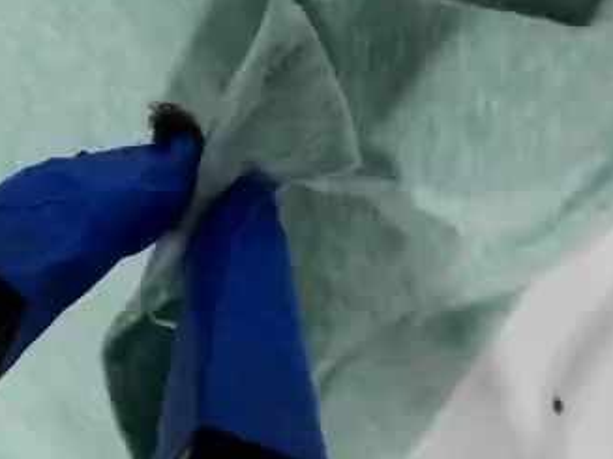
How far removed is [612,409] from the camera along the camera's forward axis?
0.236 m

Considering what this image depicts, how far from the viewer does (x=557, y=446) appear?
9.55 inches

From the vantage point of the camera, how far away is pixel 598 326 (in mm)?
234

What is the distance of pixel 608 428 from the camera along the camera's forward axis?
237mm

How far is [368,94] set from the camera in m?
0.193
